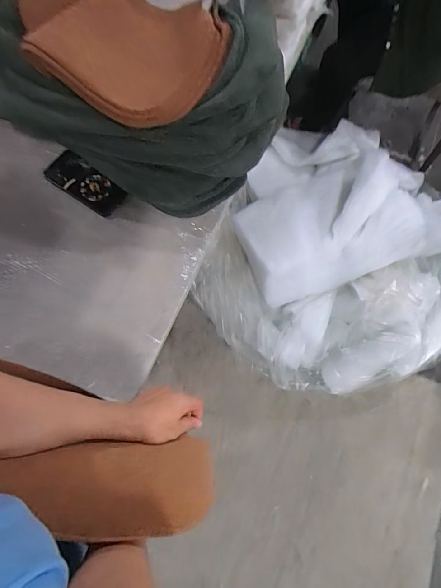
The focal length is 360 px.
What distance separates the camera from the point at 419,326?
3.721ft

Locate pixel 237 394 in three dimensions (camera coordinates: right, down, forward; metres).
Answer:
(0.066, 0.381, 1.359)

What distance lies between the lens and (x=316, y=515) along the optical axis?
122.8 centimetres

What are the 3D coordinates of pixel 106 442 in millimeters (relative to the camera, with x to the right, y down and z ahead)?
(-162, 212, 513)

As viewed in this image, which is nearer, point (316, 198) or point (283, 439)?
point (316, 198)

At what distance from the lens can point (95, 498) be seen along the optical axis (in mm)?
417

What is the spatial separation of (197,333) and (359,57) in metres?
1.169

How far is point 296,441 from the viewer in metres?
1.303

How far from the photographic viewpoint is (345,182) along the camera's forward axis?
115.7 centimetres

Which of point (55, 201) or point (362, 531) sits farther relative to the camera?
point (362, 531)

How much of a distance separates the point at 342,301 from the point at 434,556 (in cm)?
94.1

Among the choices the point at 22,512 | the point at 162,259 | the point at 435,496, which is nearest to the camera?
the point at 22,512

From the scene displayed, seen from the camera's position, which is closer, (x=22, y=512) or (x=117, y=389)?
(x=22, y=512)

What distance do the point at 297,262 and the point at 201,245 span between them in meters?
0.456

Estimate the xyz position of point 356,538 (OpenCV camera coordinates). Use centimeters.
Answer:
(45.2, 81.3, 119.8)

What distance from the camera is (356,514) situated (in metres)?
1.219

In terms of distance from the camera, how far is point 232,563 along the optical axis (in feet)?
3.847

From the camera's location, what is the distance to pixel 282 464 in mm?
1281

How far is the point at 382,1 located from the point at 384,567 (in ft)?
5.945

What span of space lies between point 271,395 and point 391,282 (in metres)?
0.594

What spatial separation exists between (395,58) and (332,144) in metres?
0.321

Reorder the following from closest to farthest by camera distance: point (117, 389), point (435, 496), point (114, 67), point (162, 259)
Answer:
point (114, 67) < point (117, 389) < point (162, 259) < point (435, 496)

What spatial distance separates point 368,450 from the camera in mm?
1302
